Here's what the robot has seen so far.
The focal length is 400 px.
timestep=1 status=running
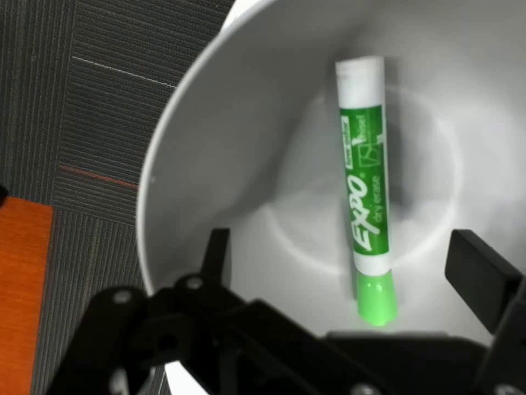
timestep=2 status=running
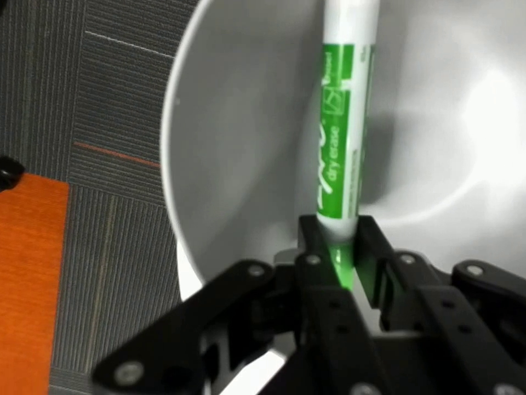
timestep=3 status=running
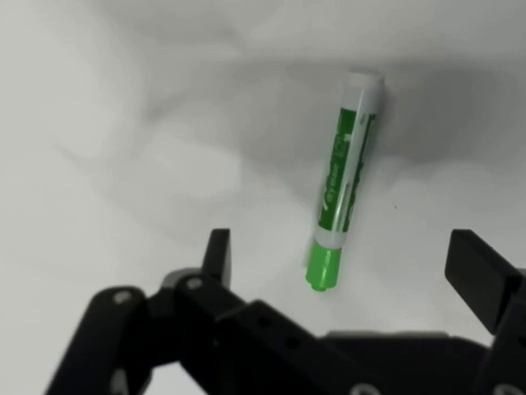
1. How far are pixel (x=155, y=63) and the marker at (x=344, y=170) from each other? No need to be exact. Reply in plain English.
Around 12 cm.
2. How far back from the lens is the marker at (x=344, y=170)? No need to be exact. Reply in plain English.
Estimated at 21 cm.
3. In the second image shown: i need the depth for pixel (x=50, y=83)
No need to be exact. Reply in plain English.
Pixel (x=50, y=83) sits about 88 cm away.
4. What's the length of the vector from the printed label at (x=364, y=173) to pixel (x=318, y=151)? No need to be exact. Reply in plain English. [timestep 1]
Best guess: 3 cm.
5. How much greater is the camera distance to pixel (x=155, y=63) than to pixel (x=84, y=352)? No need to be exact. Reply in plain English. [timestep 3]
Just about 13 cm.
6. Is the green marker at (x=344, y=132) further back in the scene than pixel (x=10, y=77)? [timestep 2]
No.
